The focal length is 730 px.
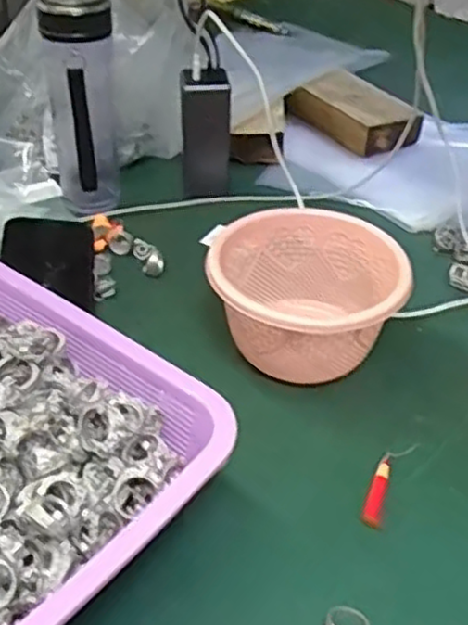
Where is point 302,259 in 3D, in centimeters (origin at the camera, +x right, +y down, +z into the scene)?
(5.9, -4.6, 62.3)

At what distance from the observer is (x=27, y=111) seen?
0.82 metres

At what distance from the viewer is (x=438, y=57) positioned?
106.0 cm

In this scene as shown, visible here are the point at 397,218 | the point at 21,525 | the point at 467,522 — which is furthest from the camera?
the point at 397,218

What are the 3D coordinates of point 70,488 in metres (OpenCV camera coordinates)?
(-0.088, 0.095, 0.396)

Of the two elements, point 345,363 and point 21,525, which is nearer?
point 21,525

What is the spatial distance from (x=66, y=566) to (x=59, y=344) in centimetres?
17.0

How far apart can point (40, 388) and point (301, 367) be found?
0.19 metres

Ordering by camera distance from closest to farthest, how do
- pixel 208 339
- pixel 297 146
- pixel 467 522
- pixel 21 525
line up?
pixel 21 525
pixel 467 522
pixel 208 339
pixel 297 146

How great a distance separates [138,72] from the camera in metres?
0.77

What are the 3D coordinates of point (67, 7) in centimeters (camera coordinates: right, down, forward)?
(-15.2, -27.8, 64.6)

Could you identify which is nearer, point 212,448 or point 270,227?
point 212,448

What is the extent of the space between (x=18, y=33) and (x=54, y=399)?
503mm

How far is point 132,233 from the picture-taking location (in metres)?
0.73

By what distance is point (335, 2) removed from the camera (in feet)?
4.66

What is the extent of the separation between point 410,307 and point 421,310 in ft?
0.03

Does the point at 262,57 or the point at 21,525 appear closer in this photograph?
the point at 21,525

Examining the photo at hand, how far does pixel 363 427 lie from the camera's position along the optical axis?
0.54m

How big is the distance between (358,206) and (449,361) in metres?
0.25

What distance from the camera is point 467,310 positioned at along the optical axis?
65.2 cm

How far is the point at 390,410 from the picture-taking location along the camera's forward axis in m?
0.55

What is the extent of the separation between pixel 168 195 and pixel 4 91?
219 millimetres

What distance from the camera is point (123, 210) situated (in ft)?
2.49
